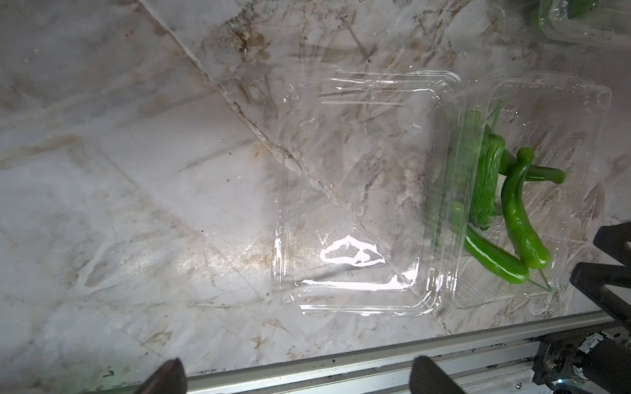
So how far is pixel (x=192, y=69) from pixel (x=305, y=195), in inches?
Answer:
4.5
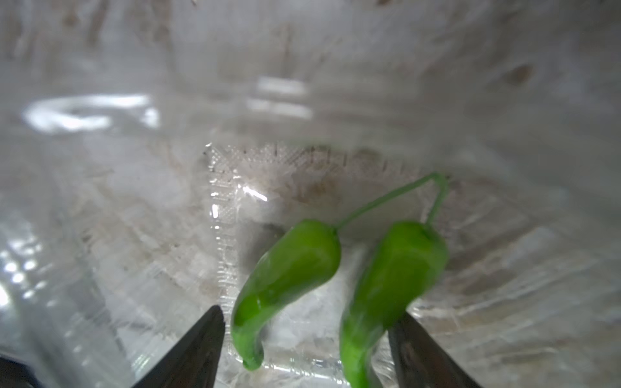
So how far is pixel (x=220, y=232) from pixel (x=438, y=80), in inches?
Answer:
4.0
